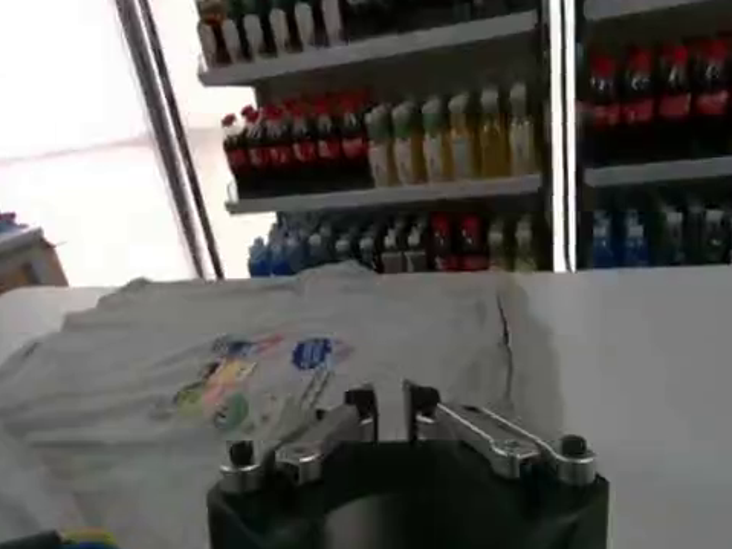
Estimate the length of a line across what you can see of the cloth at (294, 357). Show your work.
Real size ≈ 41.0 cm
Edge pixels: (59, 477), (454, 277)
Apparent size = √((454 - 59)² + (477 - 277)²) = 443 px
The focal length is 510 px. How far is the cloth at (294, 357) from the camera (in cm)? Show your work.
Depth = focal length × real size / apparent size = 510 × 41.0 / 443 = 47.2 cm
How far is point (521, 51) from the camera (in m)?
1.44
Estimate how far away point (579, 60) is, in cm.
101.8
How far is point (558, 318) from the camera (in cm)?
46.2
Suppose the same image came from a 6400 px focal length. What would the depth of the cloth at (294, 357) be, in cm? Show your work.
Depth = focal length × real size / apparent size = 6400 × 41.0 / 443 = 592.3 cm
